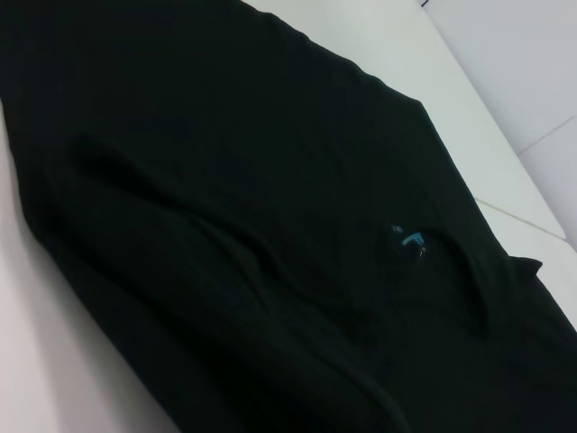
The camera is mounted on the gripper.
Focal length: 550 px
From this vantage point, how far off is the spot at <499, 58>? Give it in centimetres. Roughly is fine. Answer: 101 cm
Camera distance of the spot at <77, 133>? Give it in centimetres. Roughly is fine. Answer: 25 cm
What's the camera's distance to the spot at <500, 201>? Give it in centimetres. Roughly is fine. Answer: 71 cm
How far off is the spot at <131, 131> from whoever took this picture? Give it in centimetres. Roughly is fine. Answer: 28 cm
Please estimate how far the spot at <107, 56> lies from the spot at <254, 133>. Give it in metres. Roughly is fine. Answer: 0.10 m
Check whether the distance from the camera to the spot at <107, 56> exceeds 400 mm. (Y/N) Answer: N
